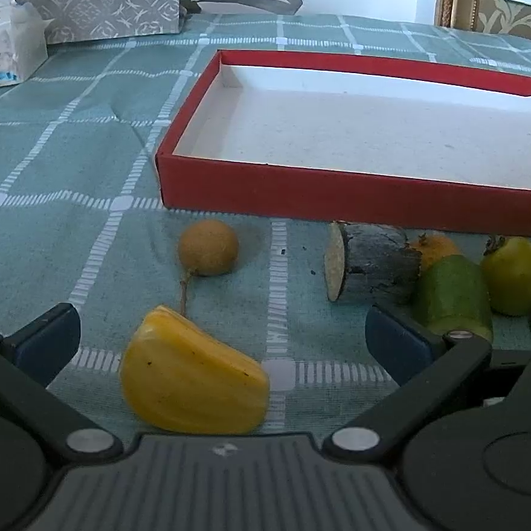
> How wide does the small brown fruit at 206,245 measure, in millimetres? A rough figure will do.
27 millimetres
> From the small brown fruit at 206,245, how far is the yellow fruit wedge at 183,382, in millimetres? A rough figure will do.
75 millimetres
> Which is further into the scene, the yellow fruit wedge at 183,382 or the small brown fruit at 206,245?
the small brown fruit
